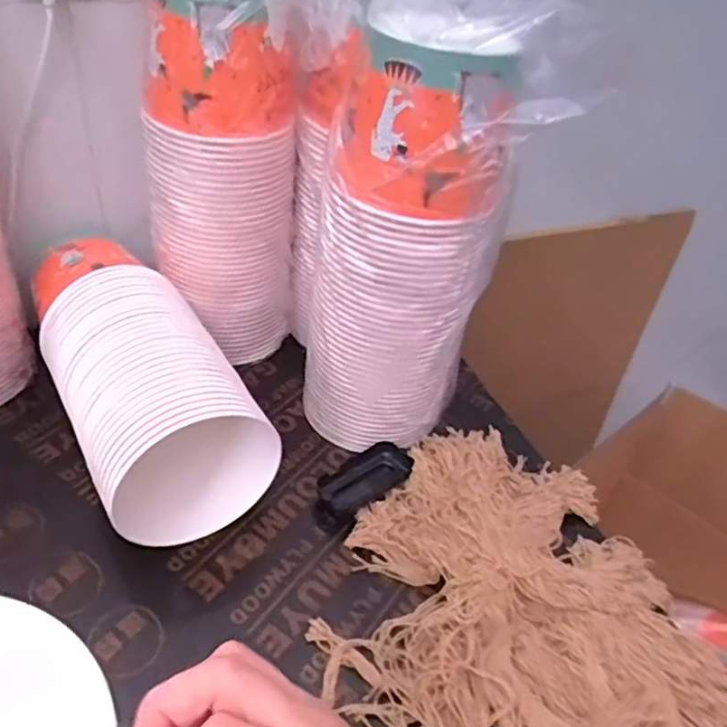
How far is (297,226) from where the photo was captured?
2.567 feet

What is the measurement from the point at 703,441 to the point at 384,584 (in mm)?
729

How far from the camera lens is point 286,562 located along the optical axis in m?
0.626

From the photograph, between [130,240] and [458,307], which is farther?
[130,240]

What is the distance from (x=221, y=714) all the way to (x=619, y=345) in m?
1.458

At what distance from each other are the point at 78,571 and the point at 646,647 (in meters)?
0.511

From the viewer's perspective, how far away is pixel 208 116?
2.098 feet

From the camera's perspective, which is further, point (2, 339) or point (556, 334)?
point (556, 334)

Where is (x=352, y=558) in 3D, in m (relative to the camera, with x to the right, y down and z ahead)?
(-0.012, 0.193, 0.644)

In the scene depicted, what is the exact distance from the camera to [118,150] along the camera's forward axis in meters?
0.766

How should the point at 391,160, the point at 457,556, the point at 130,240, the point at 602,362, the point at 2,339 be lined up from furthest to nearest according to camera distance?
the point at 602,362 → the point at 130,240 → the point at 2,339 → the point at 457,556 → the point at 391,160

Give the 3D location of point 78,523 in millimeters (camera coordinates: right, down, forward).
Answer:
(-281, 157, 630)

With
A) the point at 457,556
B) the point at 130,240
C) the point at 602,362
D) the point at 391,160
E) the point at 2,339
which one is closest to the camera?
the point at 391,160

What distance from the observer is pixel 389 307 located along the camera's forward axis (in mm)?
621

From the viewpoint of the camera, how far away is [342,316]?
643 mm

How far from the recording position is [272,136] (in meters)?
0.673

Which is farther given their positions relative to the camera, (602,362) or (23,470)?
(602,362)

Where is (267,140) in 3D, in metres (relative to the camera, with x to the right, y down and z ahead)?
(-0.100, -0.231, 0.669)

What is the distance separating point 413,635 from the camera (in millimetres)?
560

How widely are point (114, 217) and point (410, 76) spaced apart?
17.86 inches

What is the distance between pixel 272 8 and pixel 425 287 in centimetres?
30.1

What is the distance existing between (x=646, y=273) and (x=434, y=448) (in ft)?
2.699

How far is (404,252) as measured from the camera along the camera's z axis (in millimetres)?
577
